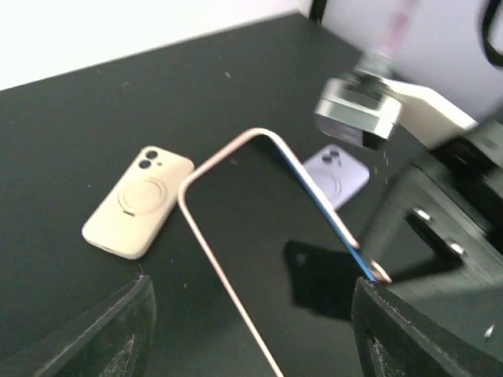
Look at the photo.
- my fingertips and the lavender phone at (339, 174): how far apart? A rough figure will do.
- 357 millimeters
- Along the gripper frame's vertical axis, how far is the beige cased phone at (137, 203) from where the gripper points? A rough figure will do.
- Down by 101 millimeters
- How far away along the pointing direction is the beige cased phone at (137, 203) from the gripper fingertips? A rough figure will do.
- 253 millimeters
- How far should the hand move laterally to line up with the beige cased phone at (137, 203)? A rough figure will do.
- Left by 142 millimeters
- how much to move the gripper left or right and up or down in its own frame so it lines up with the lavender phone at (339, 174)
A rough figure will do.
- Right by 116 millimeters; down by 93 millimeters
